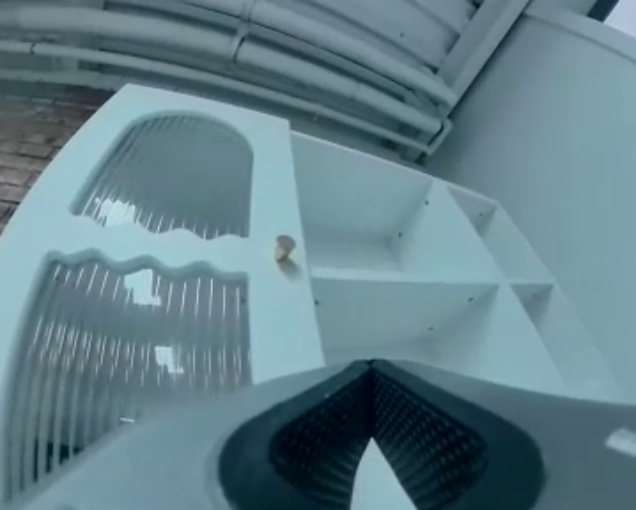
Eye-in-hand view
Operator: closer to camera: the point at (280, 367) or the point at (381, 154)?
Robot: the point at (280, 367)
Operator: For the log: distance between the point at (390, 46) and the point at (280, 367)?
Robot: about 159.0 centimeters
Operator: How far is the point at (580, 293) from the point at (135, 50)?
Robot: about 185.1 centimeters
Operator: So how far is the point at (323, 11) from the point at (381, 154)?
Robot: about 79.5 centimeters
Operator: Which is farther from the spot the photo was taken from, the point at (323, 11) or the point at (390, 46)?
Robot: the point at (390, 46)
